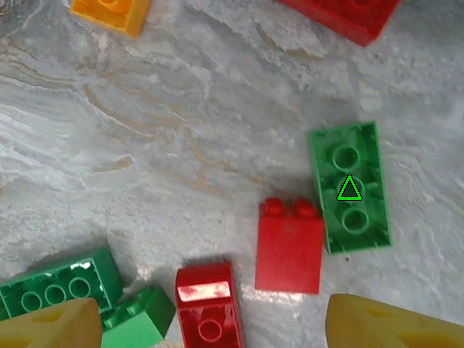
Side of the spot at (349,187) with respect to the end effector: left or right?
Right.
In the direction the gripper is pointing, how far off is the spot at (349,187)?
Roughly 10.0 cm.
